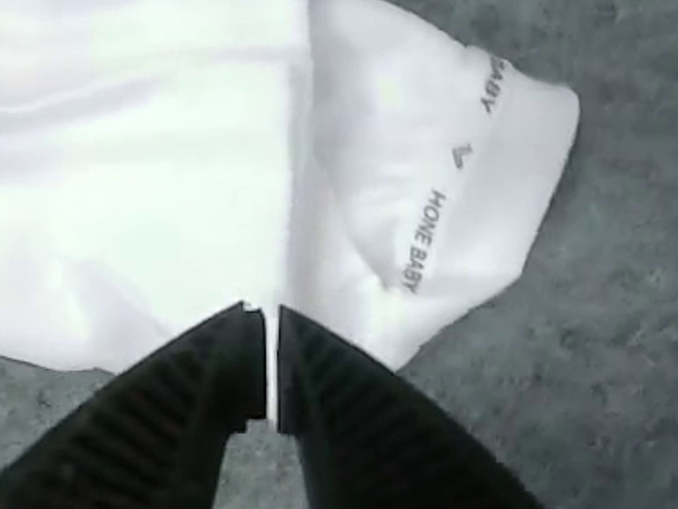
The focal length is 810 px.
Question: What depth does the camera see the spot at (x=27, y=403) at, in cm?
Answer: 21.2

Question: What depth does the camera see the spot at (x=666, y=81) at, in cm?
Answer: 19.4

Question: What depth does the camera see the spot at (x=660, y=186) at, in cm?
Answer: 20.3

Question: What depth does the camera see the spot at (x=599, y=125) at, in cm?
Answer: 19.7

